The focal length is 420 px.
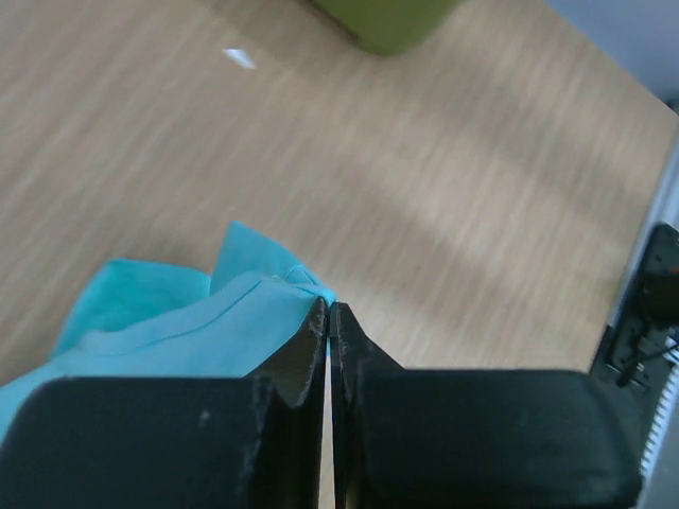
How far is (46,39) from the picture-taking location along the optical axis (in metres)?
0.364

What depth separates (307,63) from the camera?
428 millimetres

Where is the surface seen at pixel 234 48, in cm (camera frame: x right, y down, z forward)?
(-10.4, -20.6, 40.9)

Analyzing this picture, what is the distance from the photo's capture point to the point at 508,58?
0.499 meters

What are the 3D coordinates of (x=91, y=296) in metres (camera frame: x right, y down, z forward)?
(-0.207, 0.033, 0.344)

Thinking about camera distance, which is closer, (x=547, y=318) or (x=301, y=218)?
(x=301, y=218)

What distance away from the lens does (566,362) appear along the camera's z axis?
0.478m

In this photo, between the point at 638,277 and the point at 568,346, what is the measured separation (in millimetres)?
135

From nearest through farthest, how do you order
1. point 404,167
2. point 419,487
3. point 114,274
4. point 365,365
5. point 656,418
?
point 419,487 → point 365,365 → point 114,274 → point 404,167 → point 656,418

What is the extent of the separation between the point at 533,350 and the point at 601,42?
43.3 cm

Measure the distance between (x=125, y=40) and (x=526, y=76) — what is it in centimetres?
44.3

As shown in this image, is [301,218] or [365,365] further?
[301,218]

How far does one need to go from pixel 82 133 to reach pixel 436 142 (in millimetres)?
348

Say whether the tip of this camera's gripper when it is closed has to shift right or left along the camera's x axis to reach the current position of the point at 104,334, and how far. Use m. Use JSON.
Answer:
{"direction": "left", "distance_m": 0.188}

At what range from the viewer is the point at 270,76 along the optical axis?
0.416 m

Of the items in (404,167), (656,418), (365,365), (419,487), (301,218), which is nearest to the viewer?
(419,487)

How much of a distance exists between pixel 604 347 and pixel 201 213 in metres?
0.479

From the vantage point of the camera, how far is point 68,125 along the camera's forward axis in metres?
0.362

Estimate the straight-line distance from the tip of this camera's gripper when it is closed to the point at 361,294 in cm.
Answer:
27.1

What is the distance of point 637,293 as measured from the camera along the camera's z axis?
0.505 m

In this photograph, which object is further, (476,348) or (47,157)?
(476,348)

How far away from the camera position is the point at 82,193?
0.359 meters

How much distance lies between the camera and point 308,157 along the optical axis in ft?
1.371

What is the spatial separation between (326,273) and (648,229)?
43.0 cm

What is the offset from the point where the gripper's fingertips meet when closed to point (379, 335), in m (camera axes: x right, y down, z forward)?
(0.042, 0.061, 0.270)

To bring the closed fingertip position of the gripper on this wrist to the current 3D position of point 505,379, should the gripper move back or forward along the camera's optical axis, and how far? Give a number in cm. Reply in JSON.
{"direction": "back", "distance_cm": 11.5}

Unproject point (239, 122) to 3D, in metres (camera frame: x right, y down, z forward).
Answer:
(-0.098, -0.130, 0.403)
